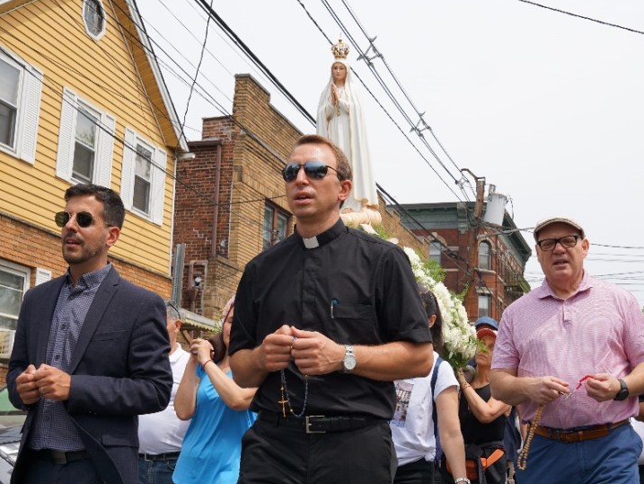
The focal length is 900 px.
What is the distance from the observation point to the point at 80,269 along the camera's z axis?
4.34 meters

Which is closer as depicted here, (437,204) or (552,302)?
(552,302)

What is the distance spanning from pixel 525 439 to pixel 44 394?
2525 millimetres

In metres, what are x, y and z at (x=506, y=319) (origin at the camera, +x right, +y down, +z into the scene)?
(1.05, 0.44, 5.12)

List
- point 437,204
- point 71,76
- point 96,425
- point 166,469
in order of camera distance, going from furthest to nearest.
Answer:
point 437,204
point 71,76
point 166,469
point 96,425

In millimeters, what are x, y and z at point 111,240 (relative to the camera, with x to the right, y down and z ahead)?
(-1028, -6, 4439)

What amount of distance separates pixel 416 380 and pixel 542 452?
51.9 inches

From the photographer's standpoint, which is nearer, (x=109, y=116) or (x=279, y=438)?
(x=279, y=438)

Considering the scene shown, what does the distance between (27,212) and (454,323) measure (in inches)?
450

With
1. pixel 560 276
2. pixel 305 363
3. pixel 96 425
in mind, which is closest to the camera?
pixel 305 363

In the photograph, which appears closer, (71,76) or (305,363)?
(305,363)

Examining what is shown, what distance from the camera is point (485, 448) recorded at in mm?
7643

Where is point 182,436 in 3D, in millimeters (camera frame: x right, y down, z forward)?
(-995, 1389, 6446)

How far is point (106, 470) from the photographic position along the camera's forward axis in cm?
383

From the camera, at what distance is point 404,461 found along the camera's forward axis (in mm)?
5663

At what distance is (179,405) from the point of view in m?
5.93

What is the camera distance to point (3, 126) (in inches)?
650

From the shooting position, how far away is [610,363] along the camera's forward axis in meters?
4.69

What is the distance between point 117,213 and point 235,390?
166cm

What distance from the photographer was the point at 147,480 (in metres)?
6.37

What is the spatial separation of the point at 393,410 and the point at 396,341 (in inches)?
10.9

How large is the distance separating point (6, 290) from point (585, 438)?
13.7 meters

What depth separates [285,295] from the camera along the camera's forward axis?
11.8 feet
